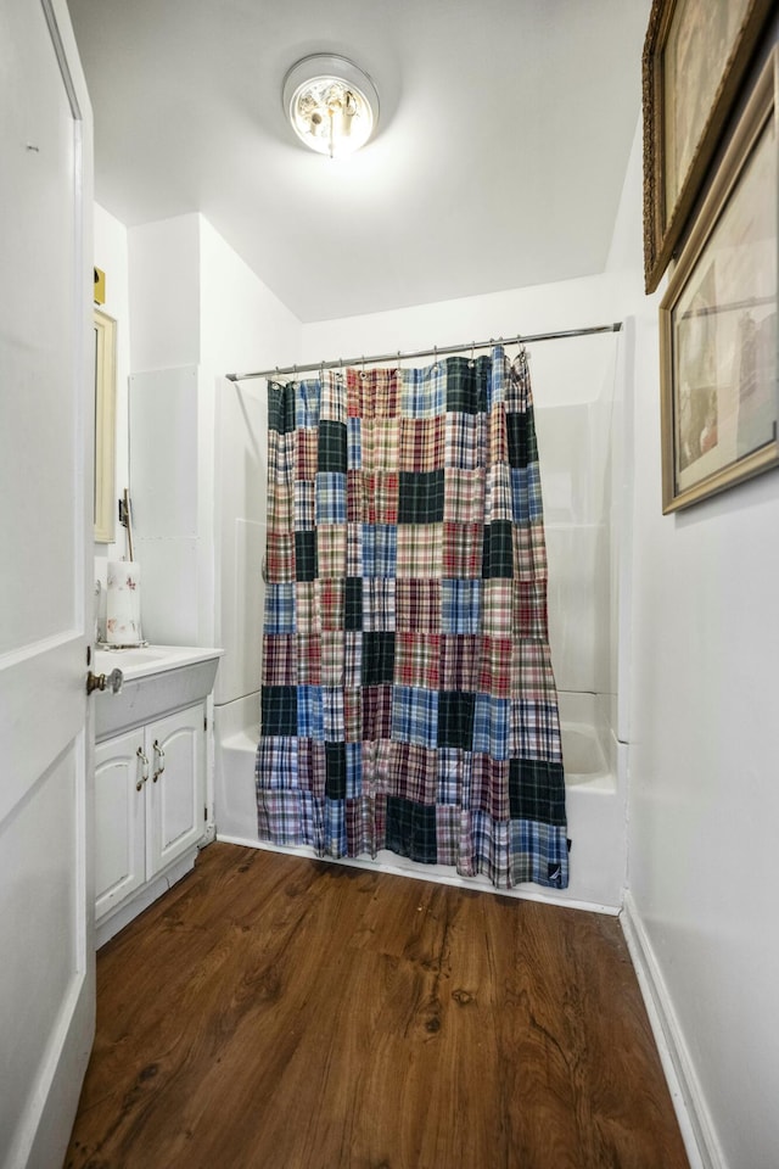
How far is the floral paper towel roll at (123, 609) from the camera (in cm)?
183.9
